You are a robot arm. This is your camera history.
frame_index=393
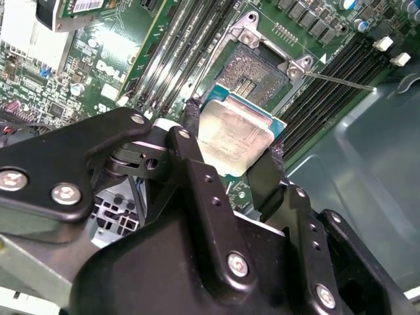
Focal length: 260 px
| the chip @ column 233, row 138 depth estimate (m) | 0.147 |
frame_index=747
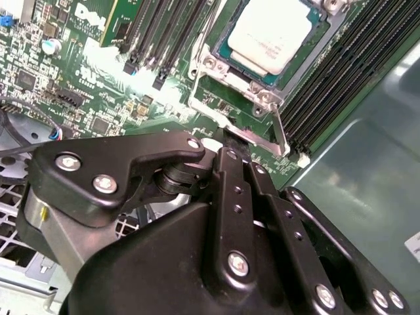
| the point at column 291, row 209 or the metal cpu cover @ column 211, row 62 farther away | metal cpu cover @ column 211, row 62 |
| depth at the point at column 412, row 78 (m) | 0.169 |
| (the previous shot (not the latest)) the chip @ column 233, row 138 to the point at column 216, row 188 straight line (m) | 0.068 |
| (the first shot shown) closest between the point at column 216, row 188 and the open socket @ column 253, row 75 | point at column 216, row 188 |
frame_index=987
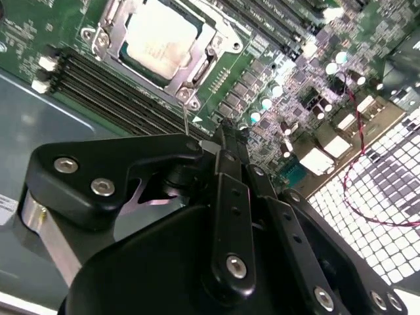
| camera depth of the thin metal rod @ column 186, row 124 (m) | 0.218 |
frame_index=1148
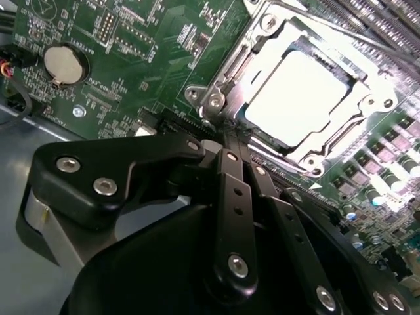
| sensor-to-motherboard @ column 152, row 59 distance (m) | 0.138 |
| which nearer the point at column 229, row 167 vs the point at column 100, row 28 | point at column 229, row 167 |
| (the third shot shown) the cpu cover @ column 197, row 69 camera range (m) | 0.193 |
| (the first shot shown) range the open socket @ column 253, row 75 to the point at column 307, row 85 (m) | 0.047 |
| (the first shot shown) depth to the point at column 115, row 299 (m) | 0.049 |
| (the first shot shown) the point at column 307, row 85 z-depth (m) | 0.217 |
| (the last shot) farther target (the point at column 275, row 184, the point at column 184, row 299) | point at column 275, row 184 |
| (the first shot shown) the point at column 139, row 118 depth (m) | 0.106 |
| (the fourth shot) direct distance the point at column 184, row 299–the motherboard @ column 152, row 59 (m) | 0.118 |
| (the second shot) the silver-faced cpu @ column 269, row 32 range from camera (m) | 0.163 |
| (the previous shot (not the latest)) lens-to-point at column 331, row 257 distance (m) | 0.093 |
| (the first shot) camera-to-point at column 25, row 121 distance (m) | 0.245 |
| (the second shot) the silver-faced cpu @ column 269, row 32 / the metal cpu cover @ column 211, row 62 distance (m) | 0.042 |
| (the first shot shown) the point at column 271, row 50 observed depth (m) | 0.201 |
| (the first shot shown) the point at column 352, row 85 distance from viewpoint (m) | 0.214 |
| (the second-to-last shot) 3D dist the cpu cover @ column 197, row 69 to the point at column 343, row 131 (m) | 0.123 |
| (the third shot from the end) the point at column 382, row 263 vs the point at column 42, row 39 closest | point at column 382, row 263 |
